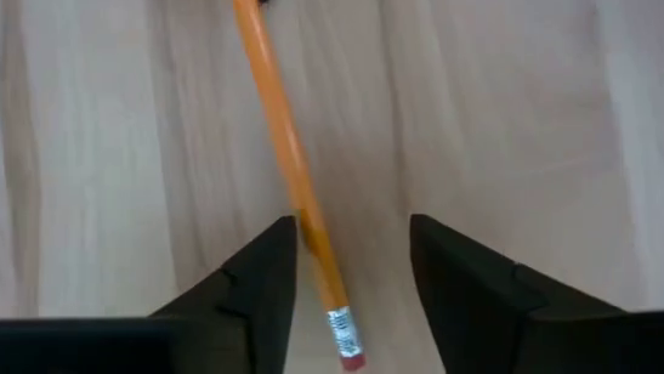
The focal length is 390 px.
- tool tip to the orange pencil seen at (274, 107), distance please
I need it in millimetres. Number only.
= 42
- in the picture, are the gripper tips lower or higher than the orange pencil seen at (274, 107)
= lower
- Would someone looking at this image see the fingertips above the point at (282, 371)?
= yes
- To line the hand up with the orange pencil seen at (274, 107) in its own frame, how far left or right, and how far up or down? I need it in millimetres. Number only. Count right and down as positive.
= -22, -30
